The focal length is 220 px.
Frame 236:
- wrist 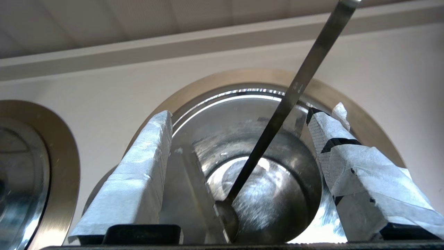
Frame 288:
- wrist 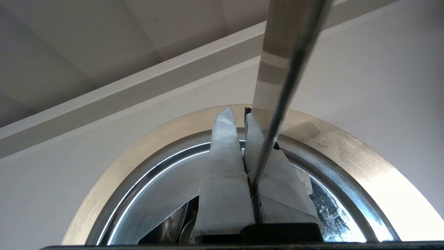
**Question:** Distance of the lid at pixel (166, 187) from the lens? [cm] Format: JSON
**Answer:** {"result_cm": 20.0}

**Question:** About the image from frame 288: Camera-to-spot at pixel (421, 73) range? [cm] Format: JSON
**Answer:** {"result_cm": 20.4}

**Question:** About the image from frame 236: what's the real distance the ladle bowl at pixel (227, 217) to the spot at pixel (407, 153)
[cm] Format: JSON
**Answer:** {"result_cm": 19.6}

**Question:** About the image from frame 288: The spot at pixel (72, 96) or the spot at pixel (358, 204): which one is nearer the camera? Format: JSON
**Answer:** {"result": "spot at pixel (358, 204)"}

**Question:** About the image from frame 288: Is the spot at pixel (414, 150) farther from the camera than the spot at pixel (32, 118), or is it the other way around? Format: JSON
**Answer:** {"result": "spot at pixel (32, 118)"}

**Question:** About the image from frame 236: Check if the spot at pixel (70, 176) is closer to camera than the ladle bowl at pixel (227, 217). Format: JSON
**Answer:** {"result": false}

